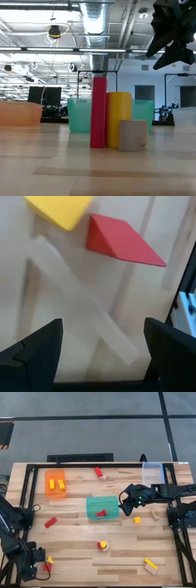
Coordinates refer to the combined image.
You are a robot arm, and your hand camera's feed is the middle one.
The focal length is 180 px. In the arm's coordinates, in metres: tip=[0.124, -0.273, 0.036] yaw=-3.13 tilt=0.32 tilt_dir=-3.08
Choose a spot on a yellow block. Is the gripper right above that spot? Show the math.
Yellow block: pixel (59, 208)
Going straight down, the gripper lands at: (82, 301)
Offset right in the image ≈ -0.021 m
Offset up in the image ≈ 0.067 m
Image right, in the arm's axes = (cos(yaw), sin(yaw)) = (cos(-3.13), sin(-3.13)) = (-1.000, -0.012)
Image up, in the arm's axes = (-sin(yaw), cos(yaw)) = (0.012, -1.000)
Move = offset right × image right + offset up × image up = -0.021 × (-1.000, -0.012) + 0.067 × (0.012, -1.000) = (0.022, -0.067) m
New position = tip + move = (0.124, -0.273) + (0.022, -0.067) = (0.146, -0.340) m
Distance to move = √(0.022² + (-0.067)²) = 0.071 m
Lined up (within 0.02 m)? 0.071 ≥ 0.02, so no
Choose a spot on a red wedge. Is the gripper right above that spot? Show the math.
Red wedge: pixel (121, 239)
Going straight down, the gripper lands at: (82, 301)
Offset right in the image ≈ 0.013 m
Offset up in the image ≈ 0.051 m
Image right, in the arm's axes = (cos(yaw), sin(yaw)) = (cos(-3.13), sin(-3.13)) = (-1.000, -0.012)
Image up, in the arm's axes = (-sin(yaw), cos(yaw)) = (0.012, -1.000)
Move = offset right × image right + offset up × image up = 0.013 × (-1.000, -0.012) + 0.051 × (0.012, -1.000) = (-0.012, -0.051) m
New position = tip + move = (0.124, -0.273) + (-0.012, -0.051) = (0.112, -0.324) m
Distance to move = √((-0.012)² + (-0.051)²) = 0.052 m
Lined up (within 0.02 m)? 0.052 ≥ 0.02, so no
